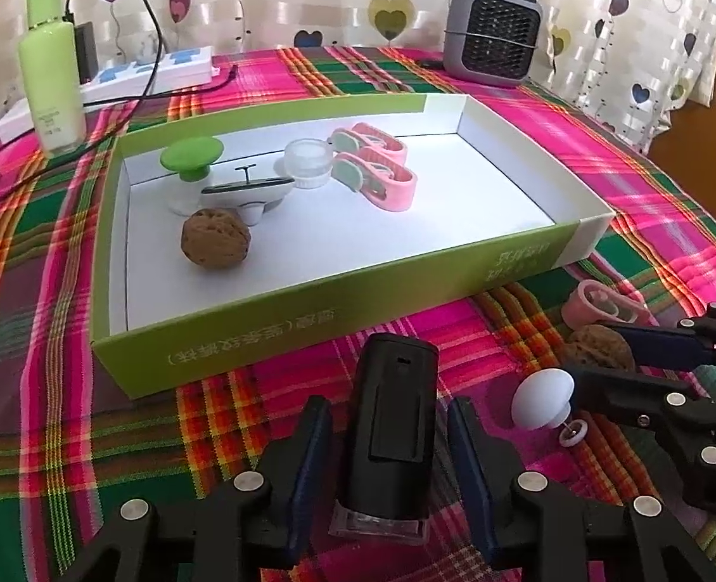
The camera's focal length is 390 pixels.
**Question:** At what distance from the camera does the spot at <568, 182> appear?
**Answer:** That's 0.198 m.

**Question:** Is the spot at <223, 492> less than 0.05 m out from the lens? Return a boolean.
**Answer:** False

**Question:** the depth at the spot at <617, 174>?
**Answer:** Its depth is about 0.295 m.

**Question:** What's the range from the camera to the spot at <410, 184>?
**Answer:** 0.192 m from the camera.

